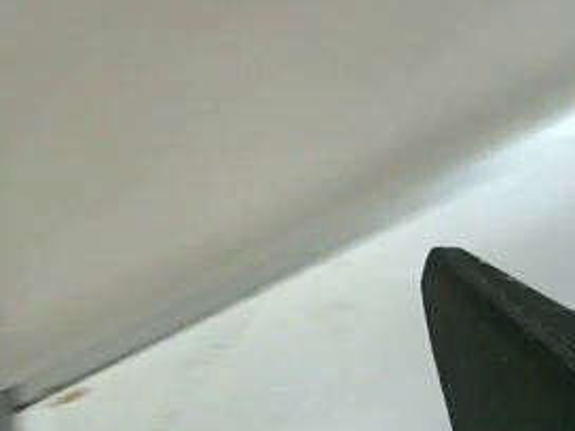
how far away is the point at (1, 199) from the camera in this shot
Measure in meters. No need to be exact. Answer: 0.58 m
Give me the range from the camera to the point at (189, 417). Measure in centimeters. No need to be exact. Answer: 66 cm
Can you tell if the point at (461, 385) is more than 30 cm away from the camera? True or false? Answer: false
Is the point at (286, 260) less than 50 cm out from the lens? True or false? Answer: false
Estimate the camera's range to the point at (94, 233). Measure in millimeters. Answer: 634 mm
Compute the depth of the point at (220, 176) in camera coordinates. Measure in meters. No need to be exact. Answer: 0.62 m
